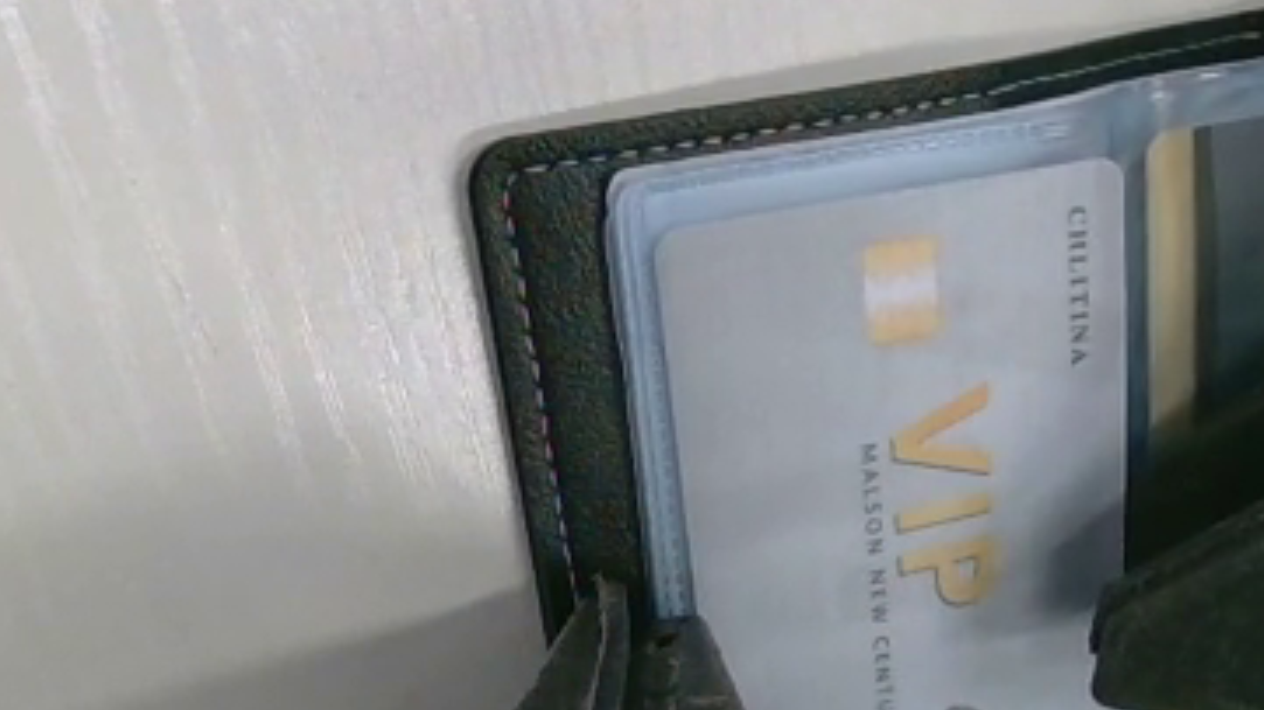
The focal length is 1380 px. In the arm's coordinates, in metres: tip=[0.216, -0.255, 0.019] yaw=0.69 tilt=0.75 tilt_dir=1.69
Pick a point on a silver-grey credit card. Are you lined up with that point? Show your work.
Silver-grey credit card: pixel (898, 368)
Going straight down, the gripper lands at: (633, 627)
Gap right in the image: about 0.027 m
Gap up in the image: about 0.030 m
Image right, in the arm's axes = (cos(yaw), sin(yaw)) = (cos(0.69), sin(0.69)) = (0.771, 0.637)
Image up, in the arm's axes = (-sin(yaw), cos(yaw)) = (-0.637, 0.771)
Move = gap right * image right + gap up * image up = 0.027 * (0.771, 0.637) + 0.030 * (-0.637, 0.771) = (0.002, 0.040) m
Goal = tip + move = (0.216, -0.255) + (0.002, 0.040) = (0.218, -0.215) m
Distance to move = sqrt(0.002^2 + 0.040^2) = 0.040 m
Lined up (within 0.02 m)? 0.040 >= 0.02, so no
